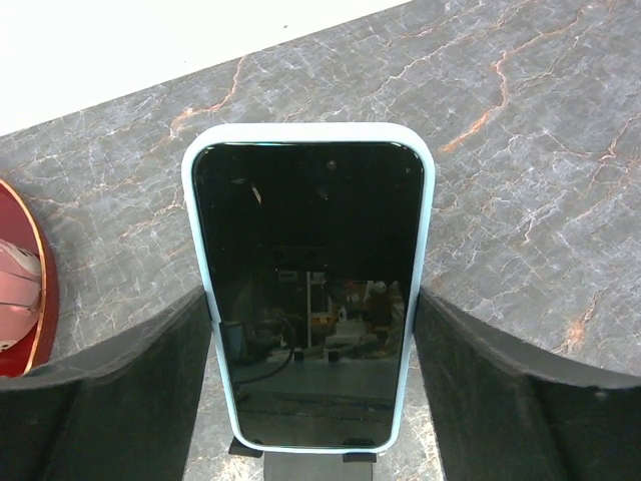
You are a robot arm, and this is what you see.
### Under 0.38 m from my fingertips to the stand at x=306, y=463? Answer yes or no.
Yes.

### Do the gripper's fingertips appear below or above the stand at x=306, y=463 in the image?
Above.

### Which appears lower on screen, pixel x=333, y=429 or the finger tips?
Pixel x=333, y=429.

